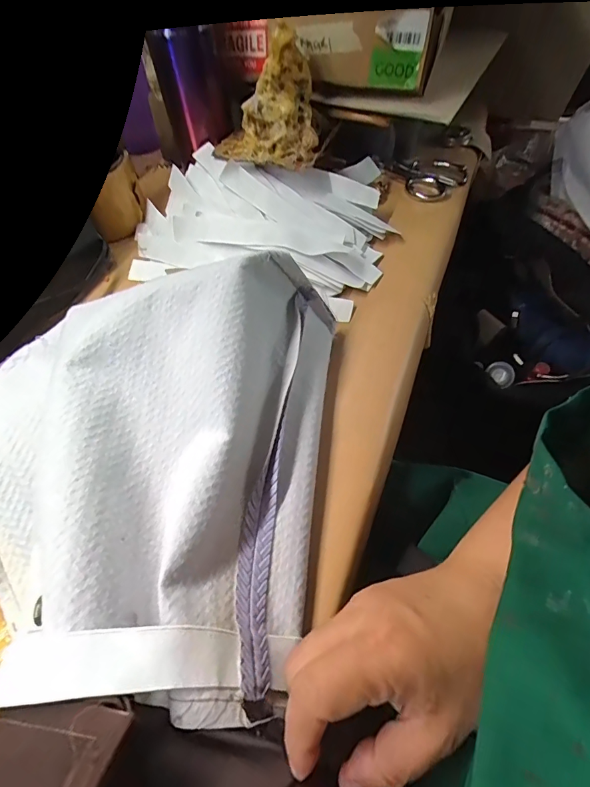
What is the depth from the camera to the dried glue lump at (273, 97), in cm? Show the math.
Opposite edges: (284, 20), (217, 157)
Physical size across the view: about 15.6 cm
Size in pixels = sqrt((284 - 217)^2 + (157 - 20)^2) = 153 px
Focal length: about 410 px
Distance from the camera = focal length * physical size / size in pixels = 410 * 15.6 / 153 = 41.8 cm
